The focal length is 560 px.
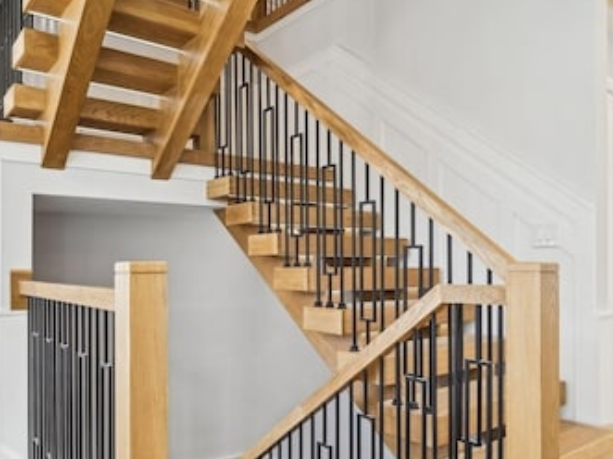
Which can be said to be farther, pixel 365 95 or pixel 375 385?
pixel 365 95

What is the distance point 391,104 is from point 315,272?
5.29ft

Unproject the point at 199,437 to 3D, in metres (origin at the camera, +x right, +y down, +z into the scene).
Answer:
(-0.82, 1.61, 4.15)

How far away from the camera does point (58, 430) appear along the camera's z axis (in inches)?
88.1

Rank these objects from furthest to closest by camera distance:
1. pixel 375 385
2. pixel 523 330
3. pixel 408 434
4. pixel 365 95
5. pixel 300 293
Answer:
1. pixel 365 95
2. pixel 300 293
3. pixel 375 385
4. pixel 408 434
5. pixel 523 330

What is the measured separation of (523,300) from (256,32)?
14.6ft

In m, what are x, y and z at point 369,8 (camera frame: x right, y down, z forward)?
(0.46, -1.59, 4.19)

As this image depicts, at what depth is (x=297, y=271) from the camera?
9.49ft

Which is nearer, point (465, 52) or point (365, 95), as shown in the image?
point (465, 52)

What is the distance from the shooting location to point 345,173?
4198mm

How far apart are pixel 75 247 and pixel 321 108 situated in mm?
2147

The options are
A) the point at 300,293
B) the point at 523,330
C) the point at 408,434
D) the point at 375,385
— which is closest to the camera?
the point at 523,330

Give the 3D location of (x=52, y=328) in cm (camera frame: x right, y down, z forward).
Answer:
(-106, 42, 231)

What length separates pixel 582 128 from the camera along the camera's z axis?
282cm

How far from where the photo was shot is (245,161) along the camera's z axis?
362cm

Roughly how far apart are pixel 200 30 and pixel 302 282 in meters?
1.33

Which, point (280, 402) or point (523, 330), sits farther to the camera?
point (280, 402)

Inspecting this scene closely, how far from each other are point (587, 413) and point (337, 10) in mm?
3384

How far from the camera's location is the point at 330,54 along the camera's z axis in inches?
176

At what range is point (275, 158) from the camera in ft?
10.7

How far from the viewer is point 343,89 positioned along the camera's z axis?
433 centimetres

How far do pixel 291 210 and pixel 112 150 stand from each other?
109 cm

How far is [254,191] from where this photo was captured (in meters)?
3.52
